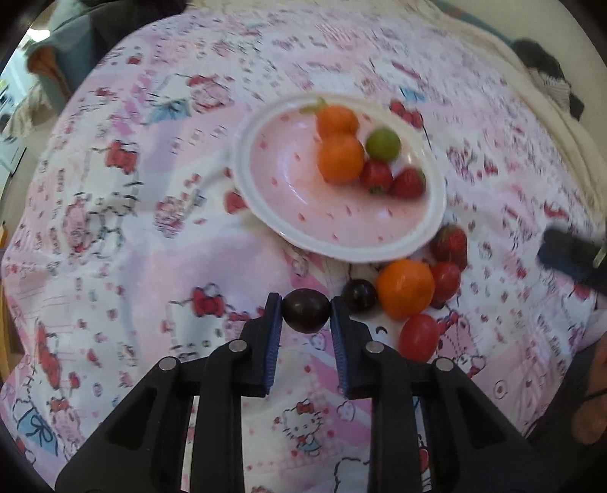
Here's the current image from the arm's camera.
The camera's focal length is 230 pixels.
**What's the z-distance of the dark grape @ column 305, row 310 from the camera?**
Approx. 10.7 cm

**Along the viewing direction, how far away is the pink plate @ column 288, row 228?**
Approx. 16.1 cm

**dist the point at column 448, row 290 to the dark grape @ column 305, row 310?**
Approx. 11.9 cm

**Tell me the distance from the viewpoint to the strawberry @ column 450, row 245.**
Approx. 16.6 cm

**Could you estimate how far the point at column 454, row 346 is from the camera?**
Approx. 14.6 cm

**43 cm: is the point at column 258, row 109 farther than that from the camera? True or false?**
False

